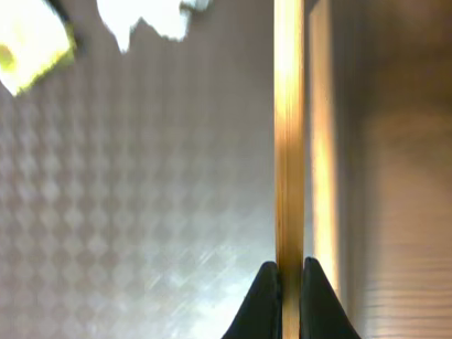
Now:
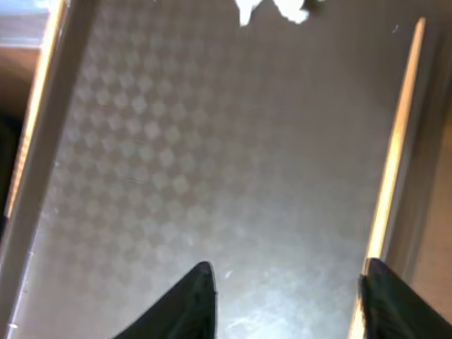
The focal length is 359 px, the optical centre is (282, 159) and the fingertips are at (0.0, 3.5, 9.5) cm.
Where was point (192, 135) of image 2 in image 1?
[96, 185]
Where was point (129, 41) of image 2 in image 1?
out of view
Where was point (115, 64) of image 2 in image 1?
out of view
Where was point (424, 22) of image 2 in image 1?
out of view
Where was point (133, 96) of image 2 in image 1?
[19, 156]
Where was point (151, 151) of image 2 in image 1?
[55, 215]
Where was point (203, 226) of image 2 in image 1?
[133, 286]
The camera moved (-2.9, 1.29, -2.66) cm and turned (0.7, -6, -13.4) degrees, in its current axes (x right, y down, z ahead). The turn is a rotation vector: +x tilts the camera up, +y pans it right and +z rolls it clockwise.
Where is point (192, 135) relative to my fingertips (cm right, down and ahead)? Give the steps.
Match in image 1: (96, 185)
Lens distortion: small
Without the rotation = (96, 185) rotated by (-0.7, 6, 13.4) degrees = (140, 151)
Parallax in x = 140 − 192 = -52 px
Pixels from centre = 140 − 282 = -142 px
Depth = (focal length × move right − pixels from centre × move ahead) ÷ parallax = (359 × (-2.9) − (-142) × (-2.66)) ÷ (-52) = (-1041.1 − 377.72) ÷ (-52) = -1418.82 ÷ (-52) = 27.3 cm
Right of the camera = (x − centre x) × depth ÷ focal length = (192 − 282) × 27.3 ÷ 359 = -6.8 cm
Down from the camera = (y − centre y) × depth ÷ focal length = (135 − 159) × 27.3 ÷ 359 = -1.8 cm
From the fingertips = (right, down, depth) − fingertips = (-6.8, -1.8, 27.3) − (0.0, 3.5, 9.5) = (-6.8, -5.3, 17.8) cm
Would the fingertips close on that exact spot? no
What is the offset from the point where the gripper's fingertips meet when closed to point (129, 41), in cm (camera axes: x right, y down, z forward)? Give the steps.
Match in image 1: out of view, so can't triangulate
Depth by eye ≈ 28.9 cm
Right of the camera = (x − centre x) × depth ÷ focal length = (129 − 282) × 28.9 ÷ 359 = -12.3 cm
Down from the camera = (y − centre y) × depth ÷ focal length = (41 − 159) × 28.9 ÷ 359 = -9.5 cm
From the fingertips = (right, down, depth) − fingertips = (-12.3, -9.5, 28.9) − (0.0, 3.5, 9.5) = (-12.3, -13.0, 19.4) cm
Would the fingertips close on that exact spot? no
